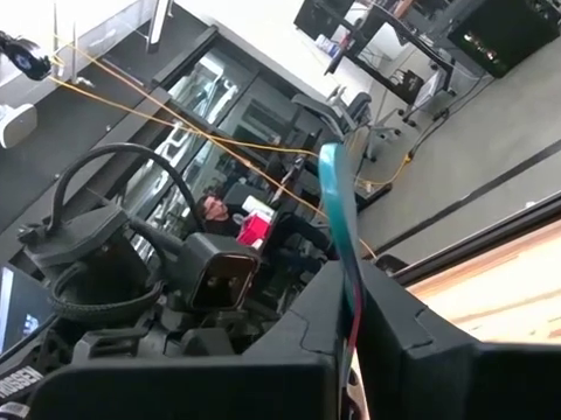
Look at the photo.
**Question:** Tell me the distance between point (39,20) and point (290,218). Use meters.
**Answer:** 2.72 m

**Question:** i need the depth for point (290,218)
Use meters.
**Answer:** 3.28 m

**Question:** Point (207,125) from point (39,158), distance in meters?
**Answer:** 1.56 m

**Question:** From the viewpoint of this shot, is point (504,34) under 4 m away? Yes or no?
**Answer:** yes

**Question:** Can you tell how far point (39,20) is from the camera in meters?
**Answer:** 3.34 m

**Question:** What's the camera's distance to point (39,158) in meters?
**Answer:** 3.54 m

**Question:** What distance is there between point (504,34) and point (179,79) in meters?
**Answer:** 3.14 m

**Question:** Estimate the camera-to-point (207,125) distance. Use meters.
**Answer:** 4.09 m

